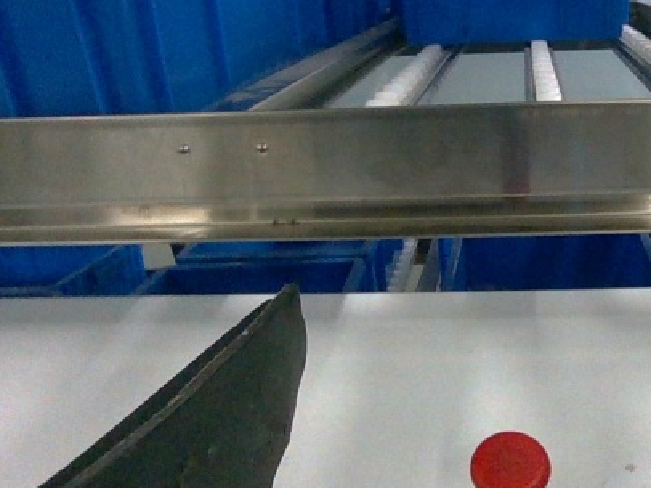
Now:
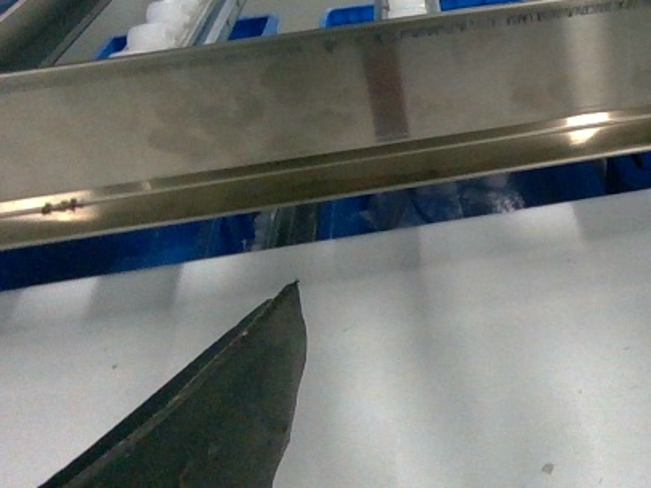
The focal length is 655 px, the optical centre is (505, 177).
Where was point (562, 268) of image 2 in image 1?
out of view
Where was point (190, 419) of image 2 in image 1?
on the gripper
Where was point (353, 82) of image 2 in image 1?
[514, 144]
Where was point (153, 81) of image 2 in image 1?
[384, 127]
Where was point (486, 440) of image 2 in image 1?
[580, 441]
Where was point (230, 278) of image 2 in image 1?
[383, 308]
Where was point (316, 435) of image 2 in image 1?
[442, 419]
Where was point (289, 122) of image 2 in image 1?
[464, 169]
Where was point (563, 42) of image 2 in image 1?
out of view
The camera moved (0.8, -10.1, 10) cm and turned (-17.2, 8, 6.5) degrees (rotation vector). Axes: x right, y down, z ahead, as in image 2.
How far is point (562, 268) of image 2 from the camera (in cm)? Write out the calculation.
Same point in image 1: out of view, so can't triangulate
Depth by eye ≈ 40.6 cm
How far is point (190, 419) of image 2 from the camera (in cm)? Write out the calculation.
Same point in image 1: it moves with the camera, so can't triangulate
Depth by eye ≈ 7.4 cm
